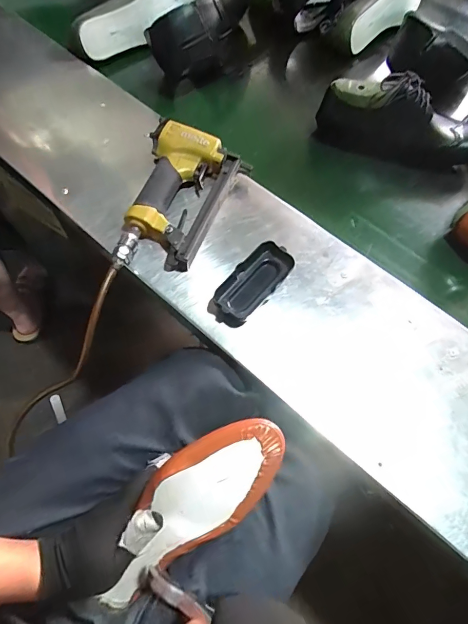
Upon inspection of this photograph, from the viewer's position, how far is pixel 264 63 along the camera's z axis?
0.850m

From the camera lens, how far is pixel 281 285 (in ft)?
1.626

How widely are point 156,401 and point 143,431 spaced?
0.034 meters

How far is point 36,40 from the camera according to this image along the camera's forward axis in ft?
2.144

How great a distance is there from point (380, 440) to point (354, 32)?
733 millimetres

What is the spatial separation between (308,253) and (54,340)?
3.315 ft

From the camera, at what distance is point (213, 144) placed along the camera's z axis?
0.546 metres

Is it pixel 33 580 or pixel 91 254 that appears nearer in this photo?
pixel 33 580

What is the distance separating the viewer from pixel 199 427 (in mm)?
439

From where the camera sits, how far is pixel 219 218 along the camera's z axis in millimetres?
536

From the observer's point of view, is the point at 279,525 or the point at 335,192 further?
the point at 335,192

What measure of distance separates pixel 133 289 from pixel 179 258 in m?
0.579

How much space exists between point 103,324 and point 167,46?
671 mm

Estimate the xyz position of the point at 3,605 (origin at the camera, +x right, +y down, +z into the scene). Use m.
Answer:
(-0.213, 0.271, 0.361)

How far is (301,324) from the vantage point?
0.485 metres

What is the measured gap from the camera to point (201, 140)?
551 millimetres

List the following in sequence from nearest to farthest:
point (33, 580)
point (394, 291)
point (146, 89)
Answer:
point (33, 580), point (394, 291), point (146, 89)

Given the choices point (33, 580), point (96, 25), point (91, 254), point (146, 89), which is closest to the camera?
point (33, 580)

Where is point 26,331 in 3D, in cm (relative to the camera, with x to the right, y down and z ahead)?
(-60.4, 5.6, 114.1)

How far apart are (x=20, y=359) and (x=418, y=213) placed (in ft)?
3.899

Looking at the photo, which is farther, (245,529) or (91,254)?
(91,254)

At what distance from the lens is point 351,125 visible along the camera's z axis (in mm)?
617

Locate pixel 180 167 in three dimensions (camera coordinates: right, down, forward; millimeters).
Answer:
(-75, -203, 548)
